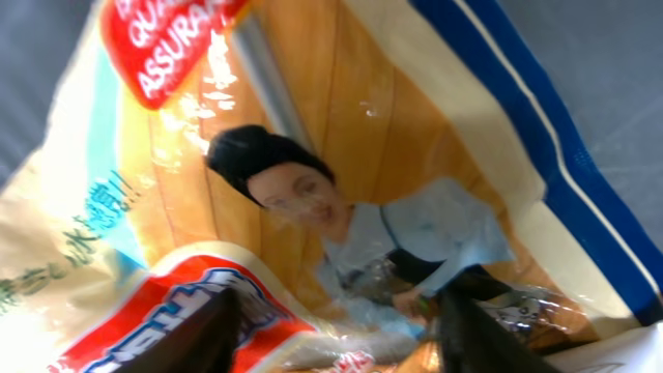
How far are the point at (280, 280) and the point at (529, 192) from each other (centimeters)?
Around 6.2 centimeters
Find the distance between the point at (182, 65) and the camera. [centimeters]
Around 6.5 centimeters
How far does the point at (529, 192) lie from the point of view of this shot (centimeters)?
Around 7.6 centimeters
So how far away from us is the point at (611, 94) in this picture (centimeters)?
Around 6.7 centimeters
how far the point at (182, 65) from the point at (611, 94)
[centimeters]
Around 8.6 centimeters
